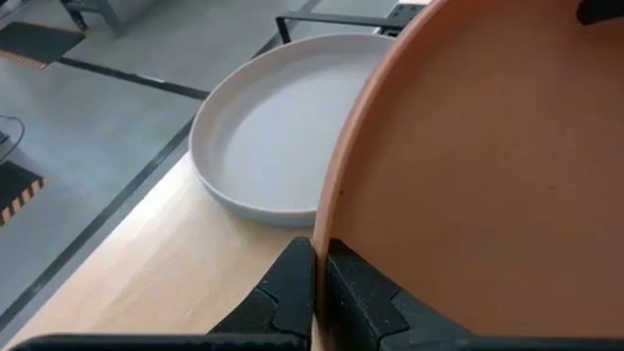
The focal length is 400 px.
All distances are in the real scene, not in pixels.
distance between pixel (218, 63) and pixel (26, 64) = 6.1 ft
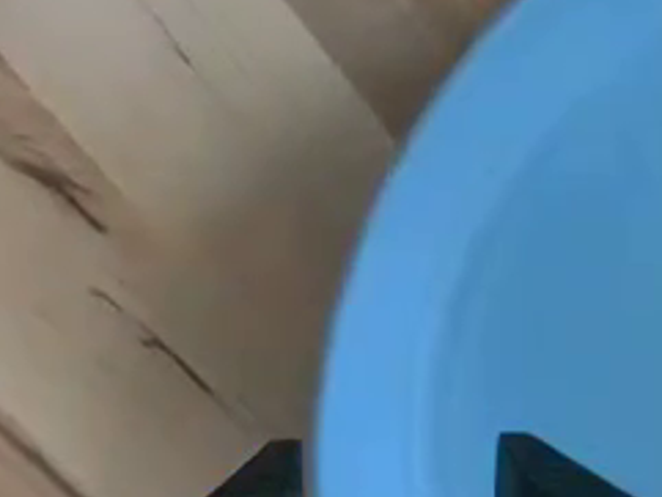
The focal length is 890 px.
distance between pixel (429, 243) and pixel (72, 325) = 0.2 ft
